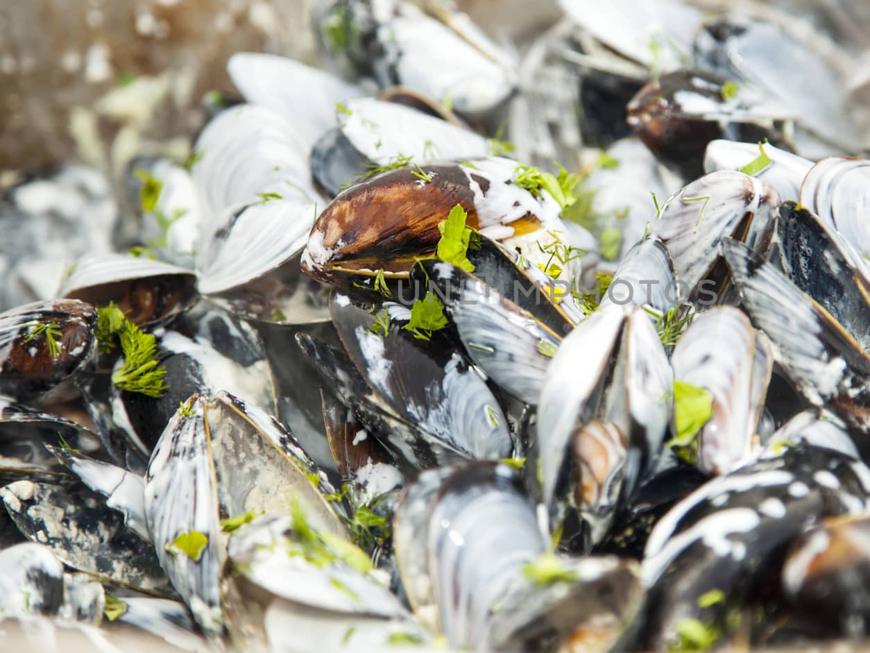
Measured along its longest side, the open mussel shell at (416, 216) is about 6 cm.
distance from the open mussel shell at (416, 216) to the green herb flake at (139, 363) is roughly 8 cm
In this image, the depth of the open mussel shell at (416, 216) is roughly 21 cm.
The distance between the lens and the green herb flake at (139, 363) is 23 cm.
